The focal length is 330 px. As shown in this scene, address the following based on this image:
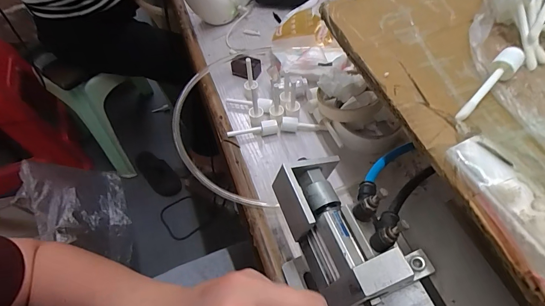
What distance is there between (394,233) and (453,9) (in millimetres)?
244

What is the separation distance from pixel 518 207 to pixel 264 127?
0.281 meters

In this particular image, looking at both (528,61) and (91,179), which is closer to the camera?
(528,61)

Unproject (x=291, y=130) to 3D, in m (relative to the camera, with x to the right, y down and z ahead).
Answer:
(0.024, -0.029, 0.423)

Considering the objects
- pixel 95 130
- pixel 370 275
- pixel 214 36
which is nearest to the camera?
pixel 370 275

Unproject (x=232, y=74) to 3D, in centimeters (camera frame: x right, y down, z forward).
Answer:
(-6.1, -11.8, 48.9)

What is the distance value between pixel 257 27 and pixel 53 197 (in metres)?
0.529

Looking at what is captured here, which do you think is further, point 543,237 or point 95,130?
point 95,130

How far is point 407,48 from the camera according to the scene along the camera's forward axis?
0.300 metres

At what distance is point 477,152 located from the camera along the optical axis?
8.52 inches

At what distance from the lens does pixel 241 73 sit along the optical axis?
485 millimetres

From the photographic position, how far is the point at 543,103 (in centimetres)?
25.1

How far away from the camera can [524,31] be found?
0.273 meters

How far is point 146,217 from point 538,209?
3.812ft

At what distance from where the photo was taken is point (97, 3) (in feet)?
2.591

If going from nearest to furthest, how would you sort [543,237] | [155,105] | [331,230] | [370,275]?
[543,237]
[370,275]
[331,230]
[155,105]

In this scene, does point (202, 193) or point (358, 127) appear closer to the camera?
point (358, 127)

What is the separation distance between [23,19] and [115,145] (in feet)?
1.641

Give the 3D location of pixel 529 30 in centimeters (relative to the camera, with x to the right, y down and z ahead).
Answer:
(21.4, -10.2, 27.2)

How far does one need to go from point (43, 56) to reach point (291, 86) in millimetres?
817

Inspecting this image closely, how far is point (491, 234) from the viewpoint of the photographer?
0.197m

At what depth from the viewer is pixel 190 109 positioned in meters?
1.068

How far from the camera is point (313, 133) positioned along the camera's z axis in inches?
16.63
